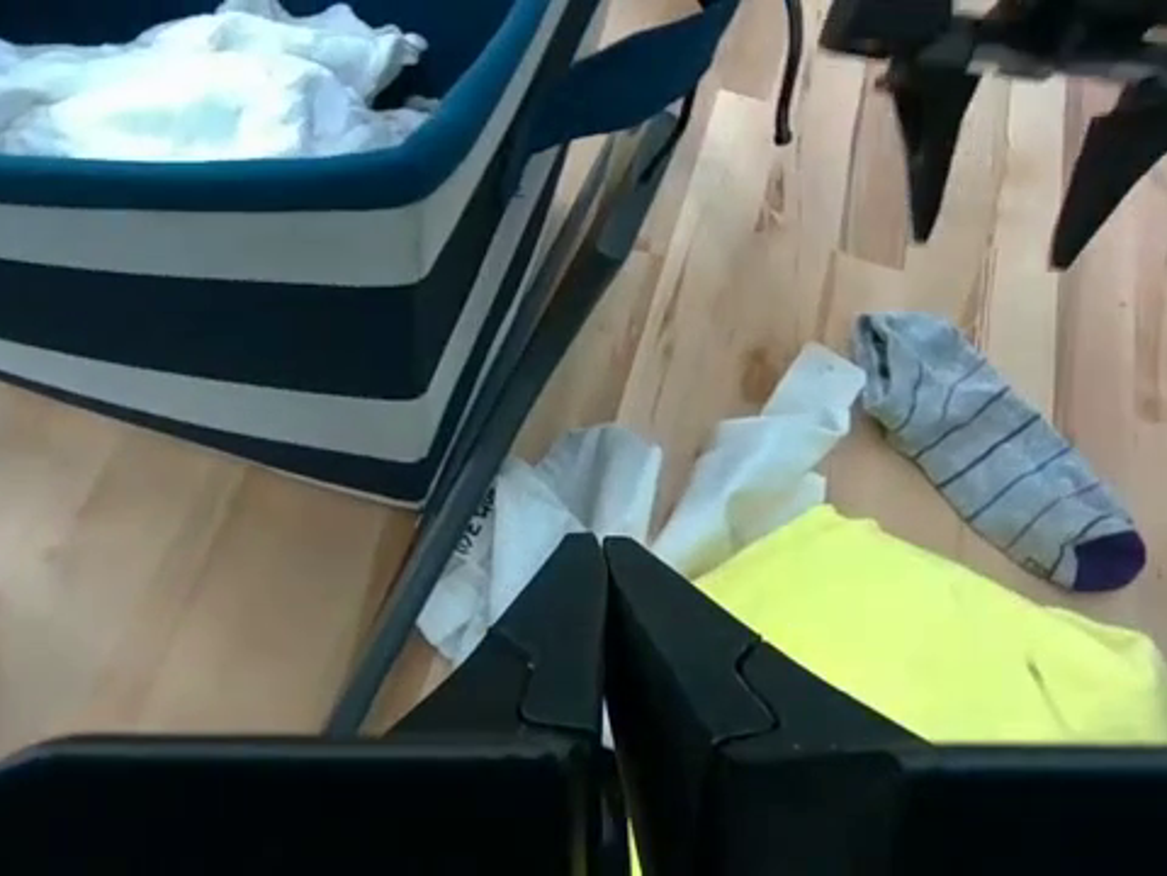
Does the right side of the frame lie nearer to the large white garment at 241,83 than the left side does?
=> no
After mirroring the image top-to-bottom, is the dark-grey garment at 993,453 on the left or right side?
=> right
